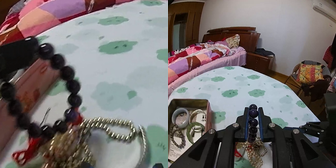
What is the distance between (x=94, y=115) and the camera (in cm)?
19.3

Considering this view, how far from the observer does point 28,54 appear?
0.11 m

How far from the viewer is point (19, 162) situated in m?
0.16

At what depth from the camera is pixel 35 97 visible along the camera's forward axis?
25.0 cm

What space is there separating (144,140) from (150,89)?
2.73 inches

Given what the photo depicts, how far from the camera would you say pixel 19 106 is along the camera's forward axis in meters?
0.12

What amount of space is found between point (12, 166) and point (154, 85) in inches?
7.66

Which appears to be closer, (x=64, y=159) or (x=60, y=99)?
(x=64, y=159)

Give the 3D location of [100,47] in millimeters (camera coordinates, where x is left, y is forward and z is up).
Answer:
(-28, 305, 65)

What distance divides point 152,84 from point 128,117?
57 millimetres

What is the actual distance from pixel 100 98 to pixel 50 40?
0.25 meters

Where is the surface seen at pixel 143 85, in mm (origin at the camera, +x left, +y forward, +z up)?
(-70, 202, -1)

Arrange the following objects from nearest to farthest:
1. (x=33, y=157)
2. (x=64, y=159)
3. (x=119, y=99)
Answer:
(x=64, y=159)
(x=33, y=157)
(x=119, y=99)

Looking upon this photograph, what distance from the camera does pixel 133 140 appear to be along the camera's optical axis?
0.15 m

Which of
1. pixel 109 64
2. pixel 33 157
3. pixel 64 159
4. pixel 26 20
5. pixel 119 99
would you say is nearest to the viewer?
pixel 64 159

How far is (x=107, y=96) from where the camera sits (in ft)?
0.68

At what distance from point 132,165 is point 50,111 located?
13.0cm

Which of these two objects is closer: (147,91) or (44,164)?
(44,164)

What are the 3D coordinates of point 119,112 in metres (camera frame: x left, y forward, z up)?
(-0.038, 0.184, -0.030)

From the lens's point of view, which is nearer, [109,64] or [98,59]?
[109,64]

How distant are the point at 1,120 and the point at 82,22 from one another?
12.26 inches

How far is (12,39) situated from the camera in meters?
0.91

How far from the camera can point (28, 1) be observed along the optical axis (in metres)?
1.75
